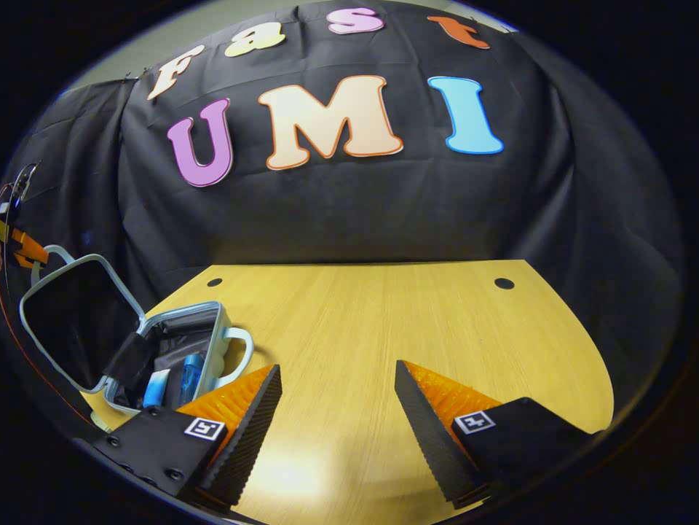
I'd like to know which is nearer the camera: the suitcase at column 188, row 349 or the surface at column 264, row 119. suitcase at column 188, row 349
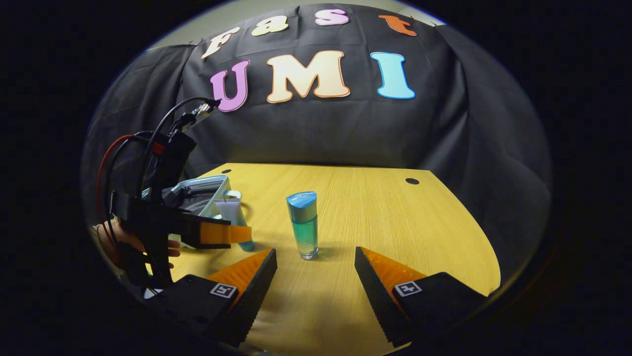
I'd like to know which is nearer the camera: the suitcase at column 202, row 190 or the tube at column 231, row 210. tube
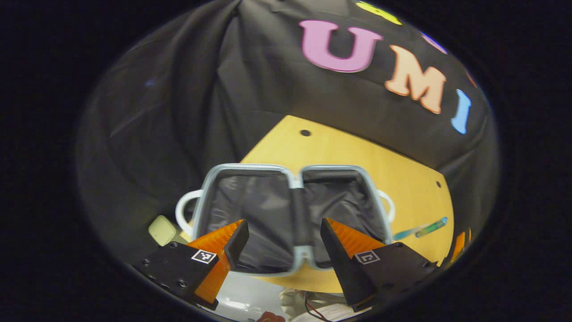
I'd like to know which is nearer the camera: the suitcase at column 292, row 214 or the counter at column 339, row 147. suitcase
